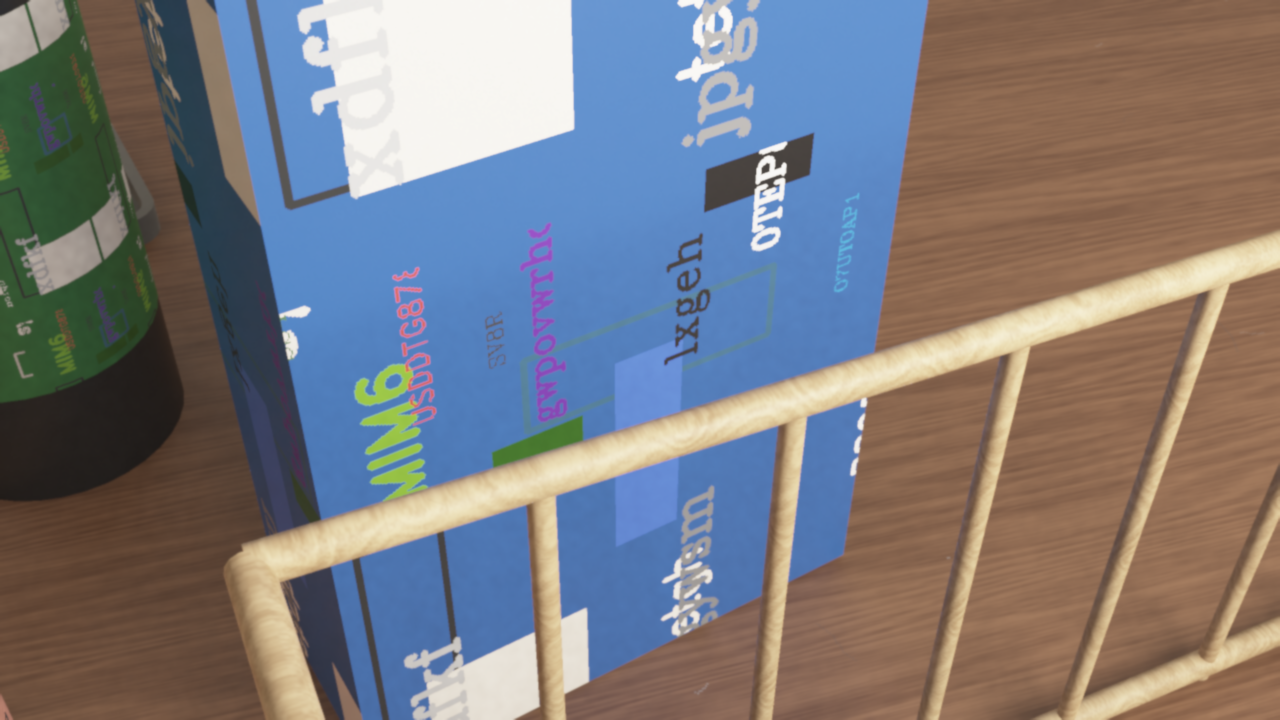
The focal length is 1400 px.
Between the surface at 502,416 and the surface at 822,301, the distance is 8.5 cm.
From the lens, the surface at 393,162 is about 24.3 cm away.
The 3D distance between the surface at 372,23 and the surface at 1093,632 comes to 21.8 cm.
Measured from the camera, the surface at 982,54 is 63.3 cm away.
